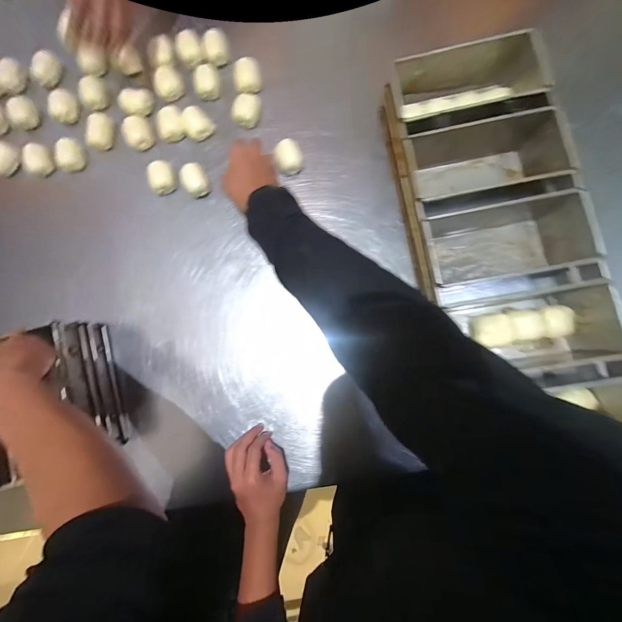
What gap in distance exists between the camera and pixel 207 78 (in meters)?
0.501

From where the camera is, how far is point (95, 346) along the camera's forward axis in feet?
1.556

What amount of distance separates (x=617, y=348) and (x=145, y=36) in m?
0.883

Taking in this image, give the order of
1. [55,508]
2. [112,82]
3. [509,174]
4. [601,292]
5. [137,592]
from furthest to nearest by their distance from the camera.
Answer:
[112,82]
[509,174]
[601,292]
[137,592]
[55,508]

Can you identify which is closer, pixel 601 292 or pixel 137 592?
pixel 137 592

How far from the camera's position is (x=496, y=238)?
18.46 inches

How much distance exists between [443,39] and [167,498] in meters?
1.117

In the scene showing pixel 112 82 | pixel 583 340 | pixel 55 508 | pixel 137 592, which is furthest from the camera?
pixel 112 82

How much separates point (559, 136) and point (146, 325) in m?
0.687

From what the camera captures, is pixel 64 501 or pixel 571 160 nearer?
pixel 64 501

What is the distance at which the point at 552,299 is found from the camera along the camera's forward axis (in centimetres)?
44.5

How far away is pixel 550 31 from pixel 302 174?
575 mm

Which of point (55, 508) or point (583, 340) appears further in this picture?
point (583, 340)

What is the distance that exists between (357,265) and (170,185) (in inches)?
15.85

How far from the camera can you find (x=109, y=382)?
47.8 cm

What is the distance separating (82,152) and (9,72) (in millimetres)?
194

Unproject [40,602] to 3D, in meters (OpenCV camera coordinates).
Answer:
(-0.219, 0.235, 0.231)

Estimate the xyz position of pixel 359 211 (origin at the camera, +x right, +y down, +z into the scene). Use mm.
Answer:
(84, -173, 498)

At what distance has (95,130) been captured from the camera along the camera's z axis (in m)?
0.509

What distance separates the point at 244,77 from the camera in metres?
0.497

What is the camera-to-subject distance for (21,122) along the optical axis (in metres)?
0.528

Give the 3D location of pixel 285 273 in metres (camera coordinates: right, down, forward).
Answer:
(-0.029, -0.043, 0.329)

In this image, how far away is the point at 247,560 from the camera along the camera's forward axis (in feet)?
1.267
